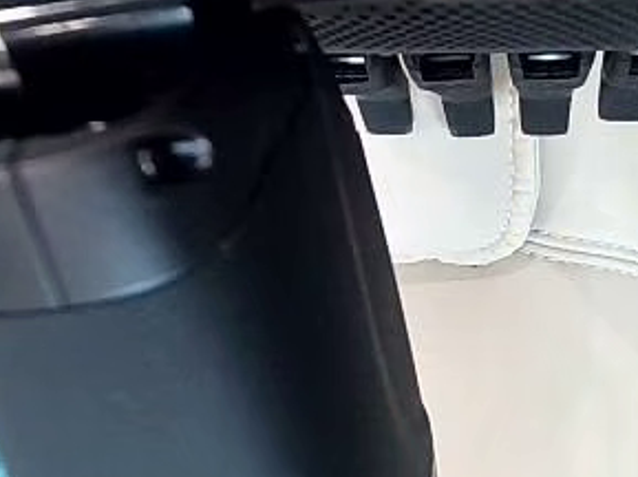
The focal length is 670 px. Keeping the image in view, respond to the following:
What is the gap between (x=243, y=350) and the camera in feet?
0.174

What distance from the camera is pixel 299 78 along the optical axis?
0.205ft

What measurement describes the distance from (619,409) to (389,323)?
10.27 inches

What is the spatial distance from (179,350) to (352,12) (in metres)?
0.040

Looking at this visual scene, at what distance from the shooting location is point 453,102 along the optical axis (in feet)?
0.411

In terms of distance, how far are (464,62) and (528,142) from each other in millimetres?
165

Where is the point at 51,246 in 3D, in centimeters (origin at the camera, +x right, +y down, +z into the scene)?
(-1.7, 0.0, 4.9)

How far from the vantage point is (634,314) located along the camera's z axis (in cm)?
29.8

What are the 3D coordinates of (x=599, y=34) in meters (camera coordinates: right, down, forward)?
(0.034, -0.025, 0.076)

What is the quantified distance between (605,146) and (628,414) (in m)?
0.127

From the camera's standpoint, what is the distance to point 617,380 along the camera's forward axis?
28.8cm

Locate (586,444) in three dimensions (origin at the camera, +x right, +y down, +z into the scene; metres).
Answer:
(0.116, 0.092, 0.278)

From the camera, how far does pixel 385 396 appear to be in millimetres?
66

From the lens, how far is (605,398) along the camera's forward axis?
0.284 m

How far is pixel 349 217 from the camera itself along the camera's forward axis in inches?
2.53

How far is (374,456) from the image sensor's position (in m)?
0.063

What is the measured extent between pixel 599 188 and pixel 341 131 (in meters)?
0.258

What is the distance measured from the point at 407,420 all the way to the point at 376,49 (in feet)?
0.148
